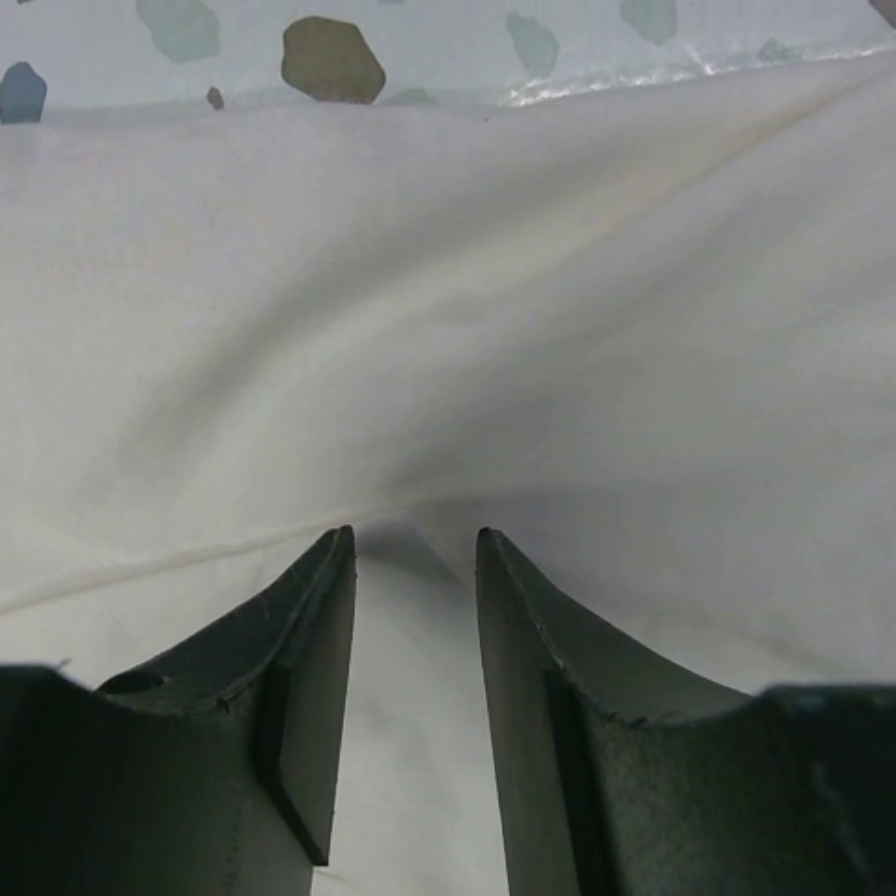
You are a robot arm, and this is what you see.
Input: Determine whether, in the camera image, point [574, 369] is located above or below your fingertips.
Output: above
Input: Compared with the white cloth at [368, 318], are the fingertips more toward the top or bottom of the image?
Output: bottom
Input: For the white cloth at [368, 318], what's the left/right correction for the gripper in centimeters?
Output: 0.9 centimeters to the left
